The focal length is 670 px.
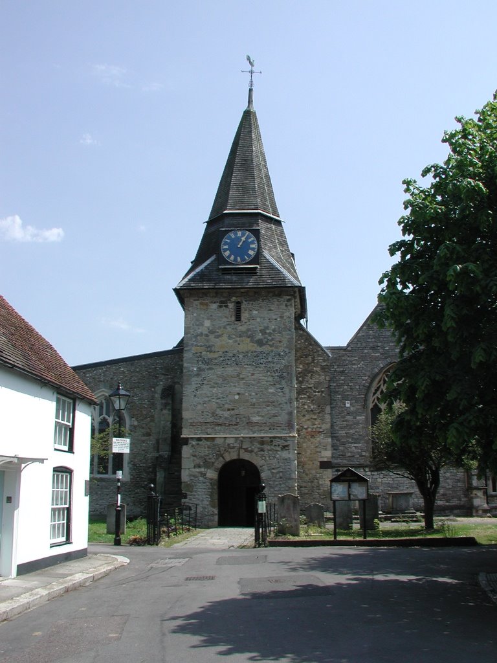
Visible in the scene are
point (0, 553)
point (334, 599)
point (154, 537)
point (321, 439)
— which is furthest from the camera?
point (321, 439)

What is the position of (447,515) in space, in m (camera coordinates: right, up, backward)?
(8.72, -8.07, -29.14)

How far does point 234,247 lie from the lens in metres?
29.1

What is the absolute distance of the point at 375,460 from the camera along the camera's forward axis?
28391 millimetres

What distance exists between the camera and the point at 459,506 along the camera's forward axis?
29.4 m

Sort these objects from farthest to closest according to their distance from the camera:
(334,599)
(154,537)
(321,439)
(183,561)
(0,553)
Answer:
(321,439), (154,537), (183,561), (0,553), (334,599)

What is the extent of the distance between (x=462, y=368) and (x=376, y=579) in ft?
14.6

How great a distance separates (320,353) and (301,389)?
1914mm

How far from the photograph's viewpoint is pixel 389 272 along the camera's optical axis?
428 inches

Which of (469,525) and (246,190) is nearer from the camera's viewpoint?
(469,525)

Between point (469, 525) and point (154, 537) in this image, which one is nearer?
point (154, 537)

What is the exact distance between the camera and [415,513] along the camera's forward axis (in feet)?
93.6

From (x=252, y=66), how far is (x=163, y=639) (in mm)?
34165

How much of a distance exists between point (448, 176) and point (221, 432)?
17.9 metres

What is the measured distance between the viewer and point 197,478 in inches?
1054

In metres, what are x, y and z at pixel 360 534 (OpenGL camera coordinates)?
(3.49, -6.35, -20.81)

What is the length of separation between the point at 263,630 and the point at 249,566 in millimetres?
6026

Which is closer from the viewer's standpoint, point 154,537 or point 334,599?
point 334,599

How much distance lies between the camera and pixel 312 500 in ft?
92.8

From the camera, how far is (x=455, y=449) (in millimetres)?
9625

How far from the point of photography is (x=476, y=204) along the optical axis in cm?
1032

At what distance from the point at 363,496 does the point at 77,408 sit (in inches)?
327

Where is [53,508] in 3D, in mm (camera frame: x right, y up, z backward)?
(-4290, -3892, -14625)
